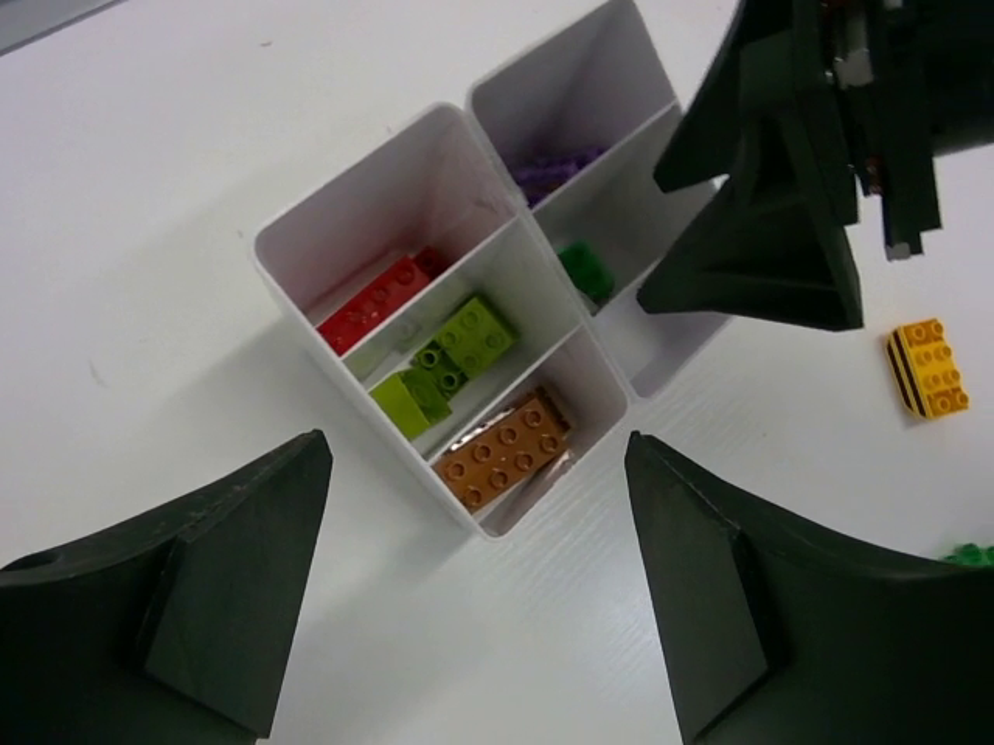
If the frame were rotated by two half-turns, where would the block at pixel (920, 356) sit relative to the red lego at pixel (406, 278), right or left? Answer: right
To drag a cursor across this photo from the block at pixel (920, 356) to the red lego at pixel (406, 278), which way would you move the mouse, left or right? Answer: left
